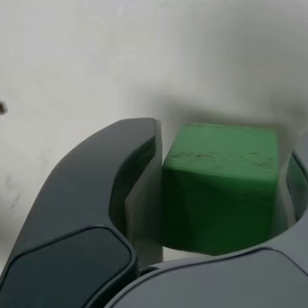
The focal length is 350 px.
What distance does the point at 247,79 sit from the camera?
179mm

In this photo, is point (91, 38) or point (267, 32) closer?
point (267, 32)

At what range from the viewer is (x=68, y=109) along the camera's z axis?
0.694 feet

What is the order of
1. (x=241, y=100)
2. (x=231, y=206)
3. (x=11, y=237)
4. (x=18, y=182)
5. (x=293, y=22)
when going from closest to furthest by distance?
(x=231, y=206) → (x=293, y=22) → (x=241, y=100) → (x=18, y=182) → (x=11, y=237)

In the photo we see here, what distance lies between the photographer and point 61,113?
0.215m

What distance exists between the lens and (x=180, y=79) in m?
0.187

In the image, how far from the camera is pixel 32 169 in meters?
0.243

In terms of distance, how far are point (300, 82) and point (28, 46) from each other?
0.482ft

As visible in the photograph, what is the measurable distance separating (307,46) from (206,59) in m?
0.047

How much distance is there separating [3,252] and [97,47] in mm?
202

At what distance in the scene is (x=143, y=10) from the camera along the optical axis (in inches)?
6.86

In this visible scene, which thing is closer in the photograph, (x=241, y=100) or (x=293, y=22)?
(x=293, y=22)

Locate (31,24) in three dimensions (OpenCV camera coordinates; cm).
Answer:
(-6.6, -7.0, 19.1)

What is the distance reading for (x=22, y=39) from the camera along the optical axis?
197 mm

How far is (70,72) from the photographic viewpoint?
0.200 m

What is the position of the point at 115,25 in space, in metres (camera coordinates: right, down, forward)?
(-0.020, -0.066, 0.181)

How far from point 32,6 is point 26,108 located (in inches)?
2.39

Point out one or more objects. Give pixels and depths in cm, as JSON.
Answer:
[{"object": "cube", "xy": [223, 186], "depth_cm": 11.2}]
